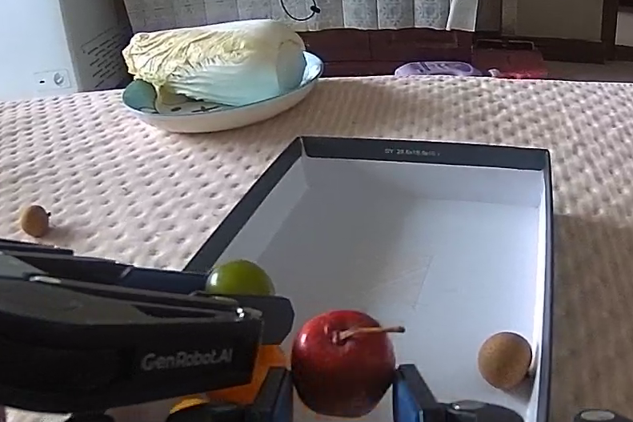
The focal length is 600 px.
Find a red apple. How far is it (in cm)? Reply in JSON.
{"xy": [344, 359], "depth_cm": 13.6}
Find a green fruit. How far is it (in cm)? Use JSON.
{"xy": [238, 275], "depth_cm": 23.3}
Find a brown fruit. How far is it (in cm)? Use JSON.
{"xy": [504, 359], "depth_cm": 24.2}
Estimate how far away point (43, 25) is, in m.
1.690
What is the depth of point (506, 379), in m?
0.242
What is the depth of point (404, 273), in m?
0.329
